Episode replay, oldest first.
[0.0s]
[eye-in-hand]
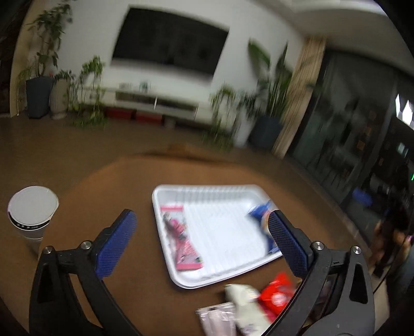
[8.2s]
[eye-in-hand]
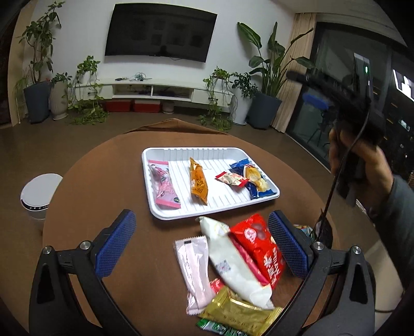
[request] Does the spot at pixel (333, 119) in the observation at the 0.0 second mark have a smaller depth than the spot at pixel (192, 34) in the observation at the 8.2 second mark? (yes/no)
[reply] no
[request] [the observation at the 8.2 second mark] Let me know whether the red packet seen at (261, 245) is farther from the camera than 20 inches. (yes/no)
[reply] no
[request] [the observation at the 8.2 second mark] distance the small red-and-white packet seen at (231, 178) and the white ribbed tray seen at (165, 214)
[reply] approximately 7.7 inches
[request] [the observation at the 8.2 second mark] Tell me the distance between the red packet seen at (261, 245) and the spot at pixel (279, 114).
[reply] approximately 103.5 inches
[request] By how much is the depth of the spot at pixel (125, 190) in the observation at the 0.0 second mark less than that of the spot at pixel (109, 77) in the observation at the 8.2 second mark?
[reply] 49.0 inches
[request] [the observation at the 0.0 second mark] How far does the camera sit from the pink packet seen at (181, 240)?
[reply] approximately 9.9 inches
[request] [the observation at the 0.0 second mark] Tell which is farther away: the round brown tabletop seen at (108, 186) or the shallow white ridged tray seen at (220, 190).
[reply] the shallow white ridged tray
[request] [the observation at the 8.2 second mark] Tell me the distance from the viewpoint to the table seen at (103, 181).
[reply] approximately 11.7 inches
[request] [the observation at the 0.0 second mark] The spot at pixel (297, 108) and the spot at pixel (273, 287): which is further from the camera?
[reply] the spot at pixel (297, 108)
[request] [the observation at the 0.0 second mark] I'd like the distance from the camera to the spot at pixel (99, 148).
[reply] approximately 46.8 inches
